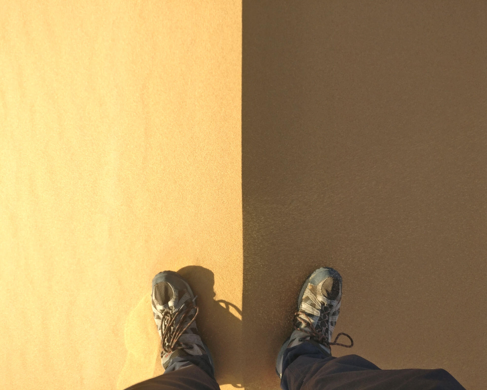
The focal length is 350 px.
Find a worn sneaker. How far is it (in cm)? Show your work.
Position in the image: (316, 313)
Opposite edges: (281, 377), (333, 269)
Apparent span = √((333 - 281)² + (377 - 269)²) = 120 px
Actual span ≈ 28.0 cm
Distance from the camera = focal length × actual span / apparent span = 350 × 28.0 / 120 = 81.7 cm
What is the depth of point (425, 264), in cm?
87.5
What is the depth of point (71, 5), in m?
0.866
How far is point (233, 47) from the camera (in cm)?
84.6
